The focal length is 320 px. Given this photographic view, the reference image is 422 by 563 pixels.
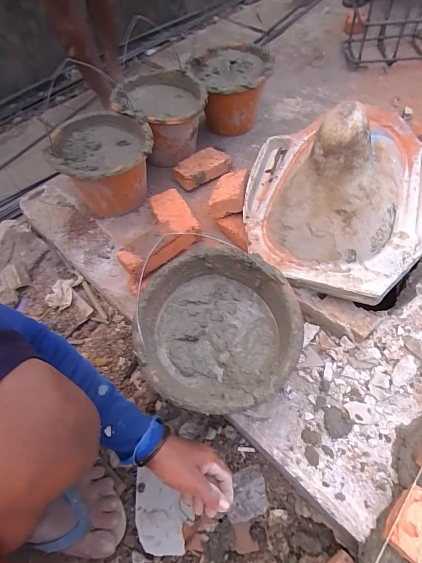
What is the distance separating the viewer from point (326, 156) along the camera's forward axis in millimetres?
498

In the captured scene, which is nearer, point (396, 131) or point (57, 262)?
point (396, 131)

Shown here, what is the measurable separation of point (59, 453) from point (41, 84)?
2.01 meters

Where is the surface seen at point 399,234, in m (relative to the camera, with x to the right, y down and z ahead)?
(0.345, -0.086, 0.589)

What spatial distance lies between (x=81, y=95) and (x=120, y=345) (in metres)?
1.56

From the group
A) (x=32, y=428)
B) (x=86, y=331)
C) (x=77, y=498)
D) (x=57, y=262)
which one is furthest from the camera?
(x=57, y=262)

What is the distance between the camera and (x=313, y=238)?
57.4cm

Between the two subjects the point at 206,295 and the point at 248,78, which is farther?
the point at 248,78

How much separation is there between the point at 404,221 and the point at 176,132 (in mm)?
589

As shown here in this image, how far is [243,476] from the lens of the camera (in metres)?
0.58

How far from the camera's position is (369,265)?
0.57 metres

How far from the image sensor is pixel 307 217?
559 millimetres

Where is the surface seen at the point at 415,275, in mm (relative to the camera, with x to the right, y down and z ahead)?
(441, -12, 696)

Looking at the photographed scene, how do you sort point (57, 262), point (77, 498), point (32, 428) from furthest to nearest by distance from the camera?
point (57, 262) → point (77, 498) → point (32, 428)

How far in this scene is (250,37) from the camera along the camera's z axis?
2.03 meters

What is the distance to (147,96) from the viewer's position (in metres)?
0.95

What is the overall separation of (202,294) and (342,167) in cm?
30.1

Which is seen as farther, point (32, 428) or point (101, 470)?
point (101, 470)

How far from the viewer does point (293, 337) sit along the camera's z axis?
45.0 centimetres

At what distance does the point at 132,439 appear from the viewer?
427 millimetres

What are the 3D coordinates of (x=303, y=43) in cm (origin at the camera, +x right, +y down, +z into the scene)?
(39.0, -99.9, 135.3)

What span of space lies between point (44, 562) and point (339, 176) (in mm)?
765

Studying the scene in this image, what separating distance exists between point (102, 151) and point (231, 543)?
33.48 inches
